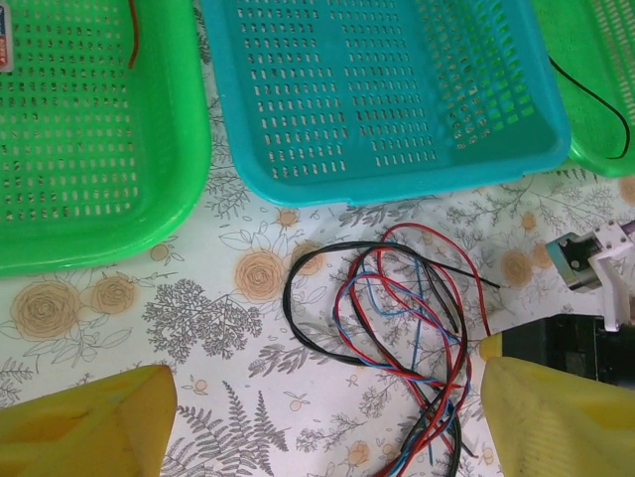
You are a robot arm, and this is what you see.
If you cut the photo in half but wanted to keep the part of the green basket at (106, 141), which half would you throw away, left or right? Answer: Right.
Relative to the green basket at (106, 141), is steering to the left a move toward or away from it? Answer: Toward.
